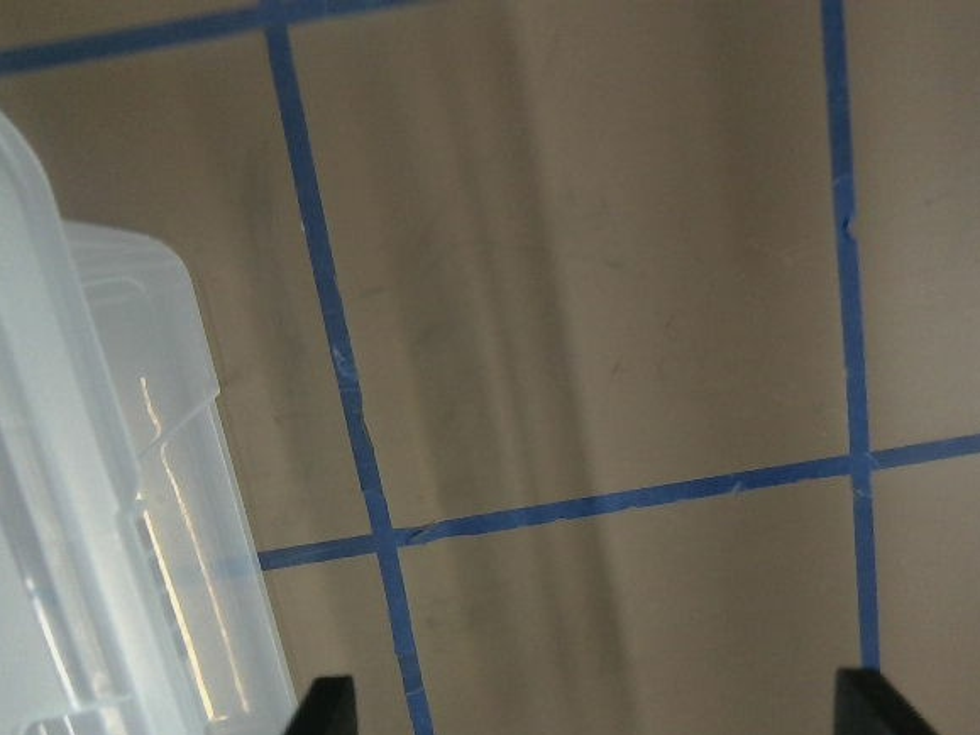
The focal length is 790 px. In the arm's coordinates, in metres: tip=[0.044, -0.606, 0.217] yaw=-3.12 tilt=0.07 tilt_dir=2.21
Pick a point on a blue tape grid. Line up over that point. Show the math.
Blue tape grid: at (401, 537)
Where the gripper would land: (538, 449)
Offset right in the image ≈ -0.068 m
Offset up in the image ≈ -0.043 m
Image right, in the arm's axes = (cos(yaw), sin(yaw)) = (cos(-3.12), sin(-3.12)) = (-1.000, -0.022)
Image up, in the arm's axes = (-sin(yaw), cos(yaw)) = (0.022, -1.000)
Move = offset right * image right + offset up * image up = -0.068 * (-1.000, -0.022) + (-0.043) * (0.022, -1.000) = (0.067, 0.044) m
Target = tip + move = (0.044, -0.606) + (0.067, 0.044) = (0.111, -0.562) m
Length of the move = sqrt(0.067^2 + 0.044^2) = 0.080 m
Lined up already (within 0.02 m)? 0.080 >= 0.02, so no
